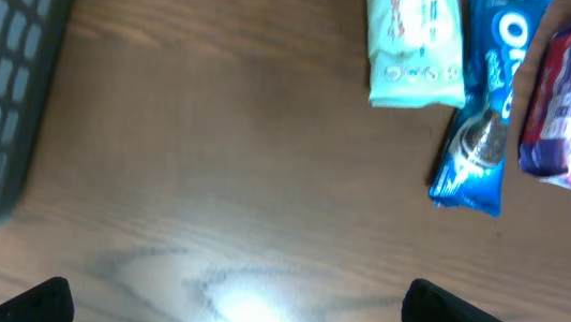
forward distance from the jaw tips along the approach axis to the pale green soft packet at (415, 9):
23 cm
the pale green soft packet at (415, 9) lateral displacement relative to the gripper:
right by 14 cm
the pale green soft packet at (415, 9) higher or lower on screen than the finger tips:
higher
